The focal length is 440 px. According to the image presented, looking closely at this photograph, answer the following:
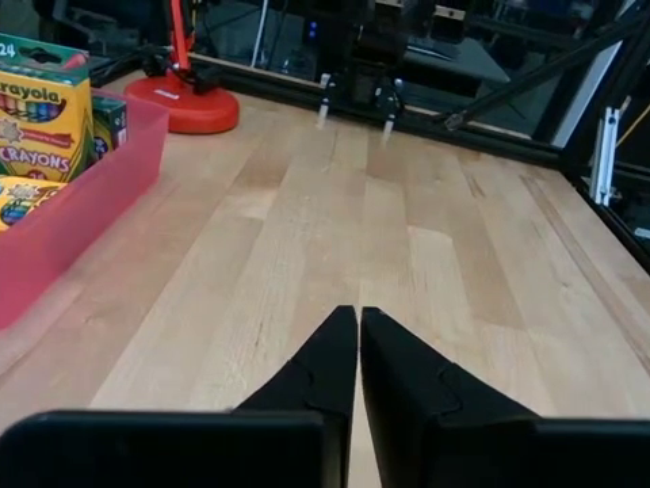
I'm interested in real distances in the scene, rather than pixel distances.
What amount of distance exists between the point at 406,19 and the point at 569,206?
0.337m

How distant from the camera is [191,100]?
0.562 meters

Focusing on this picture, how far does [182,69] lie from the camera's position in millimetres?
552

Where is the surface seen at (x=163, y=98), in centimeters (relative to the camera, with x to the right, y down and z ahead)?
(-20.4, -18.3, 54.5)

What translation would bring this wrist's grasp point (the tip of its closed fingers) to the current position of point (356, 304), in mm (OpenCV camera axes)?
(17, 27, 233)

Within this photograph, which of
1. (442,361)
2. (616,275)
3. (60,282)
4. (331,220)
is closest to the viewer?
(442,361)

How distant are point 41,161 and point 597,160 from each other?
2.376 ft

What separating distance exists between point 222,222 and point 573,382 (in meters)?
0.309

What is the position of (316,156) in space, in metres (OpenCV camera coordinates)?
(-0.012, -0.112, 0.566)

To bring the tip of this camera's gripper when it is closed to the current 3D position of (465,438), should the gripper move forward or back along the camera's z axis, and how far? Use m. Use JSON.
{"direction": "back", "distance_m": 0.061}

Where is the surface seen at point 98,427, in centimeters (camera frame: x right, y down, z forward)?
(-1.8, 1.5, 3.4)

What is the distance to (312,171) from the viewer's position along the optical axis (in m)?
0.524

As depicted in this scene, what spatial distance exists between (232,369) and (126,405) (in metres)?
0.062

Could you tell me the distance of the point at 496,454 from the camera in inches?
1.66

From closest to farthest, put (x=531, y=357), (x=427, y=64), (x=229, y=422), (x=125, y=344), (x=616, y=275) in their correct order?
(x=229, y=422) < (x=125, y=344) < (x=531, y=357) < (x=616, y=275) < (x=427, y=64)

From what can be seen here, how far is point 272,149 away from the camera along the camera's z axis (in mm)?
552

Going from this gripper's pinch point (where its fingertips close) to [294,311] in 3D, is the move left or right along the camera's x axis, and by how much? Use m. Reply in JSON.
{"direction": "left", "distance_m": 0.030}

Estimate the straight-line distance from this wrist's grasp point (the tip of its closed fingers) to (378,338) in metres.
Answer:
0.023

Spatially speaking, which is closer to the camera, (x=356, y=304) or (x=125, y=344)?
(x=125, y=344)

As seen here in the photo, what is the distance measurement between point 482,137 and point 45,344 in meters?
0.691

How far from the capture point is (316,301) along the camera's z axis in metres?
0.335

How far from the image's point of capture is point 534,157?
73.9 cm

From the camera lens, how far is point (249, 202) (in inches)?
17.13

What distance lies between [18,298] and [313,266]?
0.685 ft

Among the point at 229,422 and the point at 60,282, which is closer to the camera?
the point at 229,422

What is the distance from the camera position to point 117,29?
2839 mm

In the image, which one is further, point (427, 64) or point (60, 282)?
point (427, 64)
